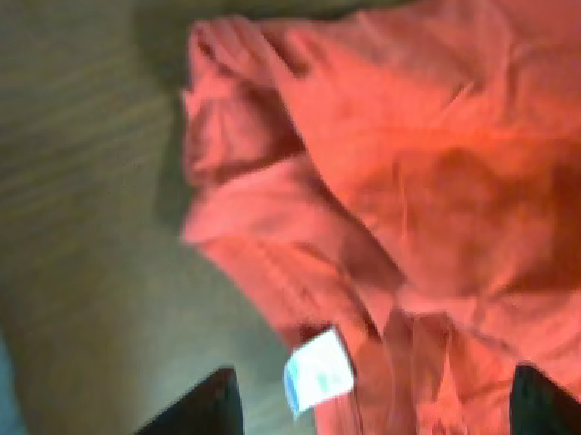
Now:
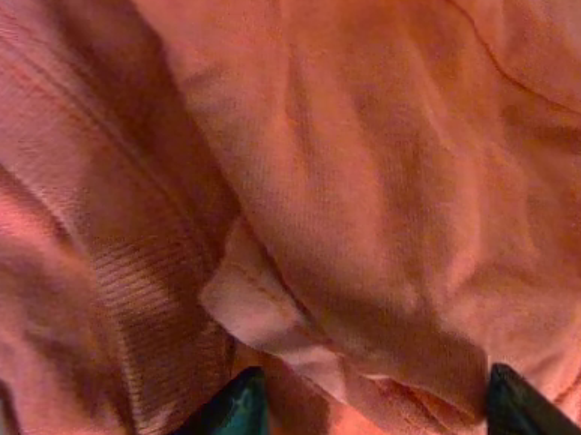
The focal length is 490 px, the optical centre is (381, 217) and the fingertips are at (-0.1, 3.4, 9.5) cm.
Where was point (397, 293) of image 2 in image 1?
[462, 300]
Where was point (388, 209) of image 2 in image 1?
[461, 258]
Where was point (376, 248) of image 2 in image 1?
[450, 282]
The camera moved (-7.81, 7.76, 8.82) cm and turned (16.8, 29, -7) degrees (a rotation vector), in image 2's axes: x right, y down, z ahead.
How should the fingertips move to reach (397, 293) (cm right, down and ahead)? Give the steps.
Same point in image 1: (462, 300)
Lens distortion: small
Without the rotation = (462, 300) rotated by (-16.8, -29, 7) degrees = (177, 467)
Disparity in x = 177 - 397 = -220 px
Pixels from centre = 177 - 381 = -204 px
Depth = (focal length · move right - pixels from centre · move ahead) / disparity = (490 · (-7.81) - (-204) · 8.82) / (-220) = (-3826.9 - (-1799.28)) / (-220) = -2027.62 / (-220) = 9.2 cm
Right of the camera = (x - centre x) · depth / focal length = (397 - 381) · 9.2 / 490 = 0.3 cm
Down from the camera = (y - centre y) · depth / focal length = (293 - 217) · 9.2 / 490 = 1.4 cm
Offset = (right, down, depth) - fingertips = (0.3, 1.4, 9.2) - (-0.1, 3.4, 9.5) = (0.4, -2.0, -0.3) cm
Is that point where the fingertips would close? no
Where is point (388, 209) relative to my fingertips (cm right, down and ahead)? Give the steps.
Same point in image 1: (461, 258)
Lens distortion: small
Without the rotation = (461, 258) rotated by (-16.8, -29, 7) degrees = (184, 415)
Disparity in y = 415 - 209 = 206 px
Pixels from centre = 415 - 217 = 198 px
Depth = (focal length · move down - pixels from centre · move ahead) / disparity = (490 · 7.76 - 198 · 8.82) / 206 = (3802.4 - 1746.36) / 206 = 2056.04 / 206 = 10.0 cm
Right of the camera = (x - centre x) · depth / focal length = (388 - 381) · 10.0 / 490 = 0.1 cm
Down from the camera = (y - centre y) · depth / focal length = (209 - 217) · 10.0 / 490 = -0.2 cm
Offset = (right, down, depth) - fingertips = (0.1, -0.2, 10.0) - (-0.1, 3.4, 9.5) = (0.2, -3.6, 0.5) cm
Is that point where the fingertips would close? no
